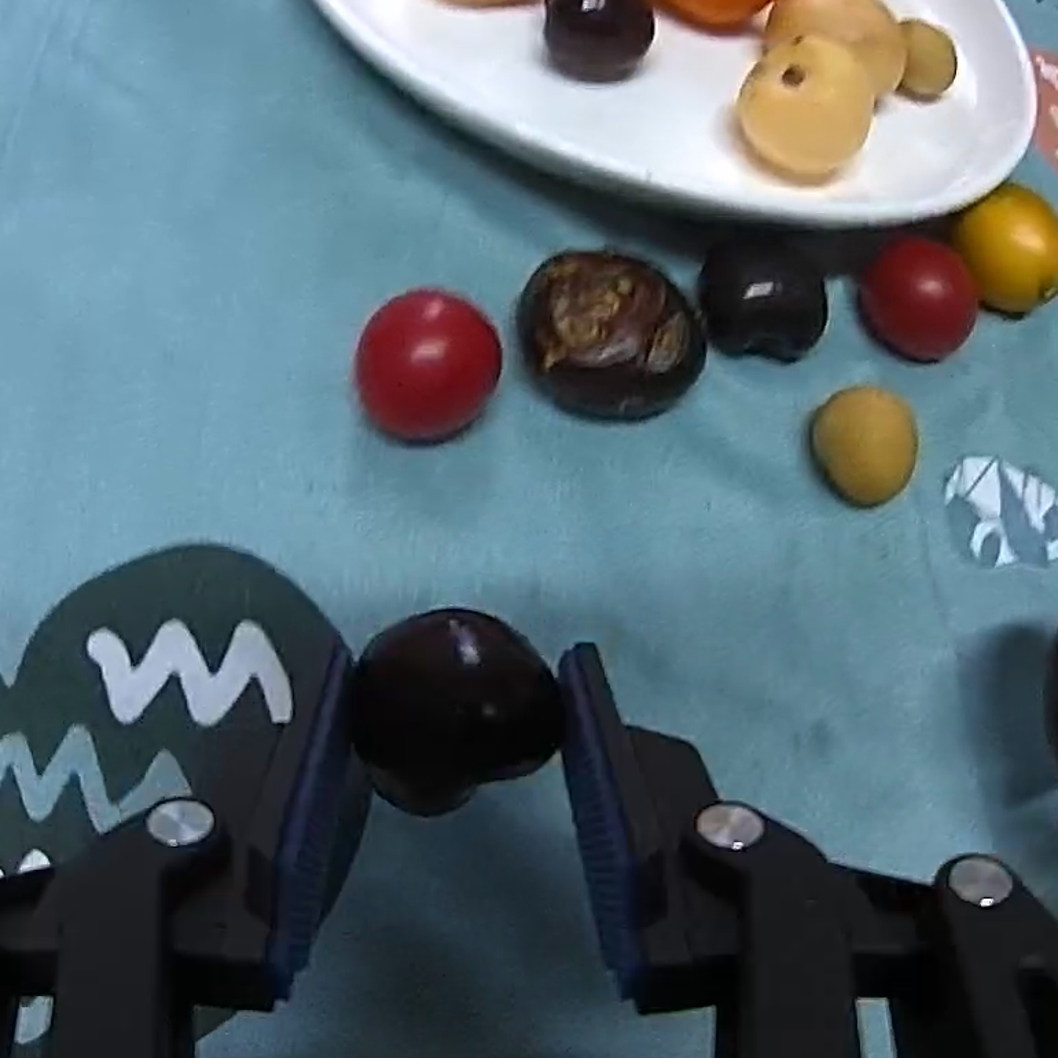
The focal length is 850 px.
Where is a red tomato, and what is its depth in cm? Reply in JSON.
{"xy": [426, 364], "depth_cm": 16.8}
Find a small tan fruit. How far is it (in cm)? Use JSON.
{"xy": [863, 444], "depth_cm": 17.3}
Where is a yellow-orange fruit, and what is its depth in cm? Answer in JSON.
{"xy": [1010, 250], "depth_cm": 19.0}
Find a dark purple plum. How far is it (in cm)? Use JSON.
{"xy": [455, 731], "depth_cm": 11.1}
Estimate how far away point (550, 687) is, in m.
0.12
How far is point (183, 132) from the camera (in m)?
0.21
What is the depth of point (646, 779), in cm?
8.8
